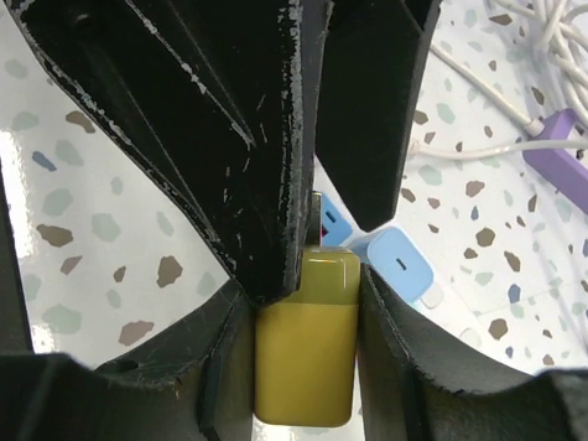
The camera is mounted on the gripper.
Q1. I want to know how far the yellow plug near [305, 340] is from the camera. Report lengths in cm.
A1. Approximately 11.9 centimetres.

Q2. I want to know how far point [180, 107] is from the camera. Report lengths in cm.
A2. Approximately 10.4 centimetres.

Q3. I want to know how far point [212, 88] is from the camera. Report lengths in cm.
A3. Approximately 9.8 centimetres.

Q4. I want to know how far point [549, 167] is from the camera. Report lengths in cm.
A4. Approximately 40.0 centimetres.

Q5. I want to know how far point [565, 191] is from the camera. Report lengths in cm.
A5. Approximately 41.0 centimetres.

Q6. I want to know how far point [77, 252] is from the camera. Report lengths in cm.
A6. Approximately 29.3 centimetres.

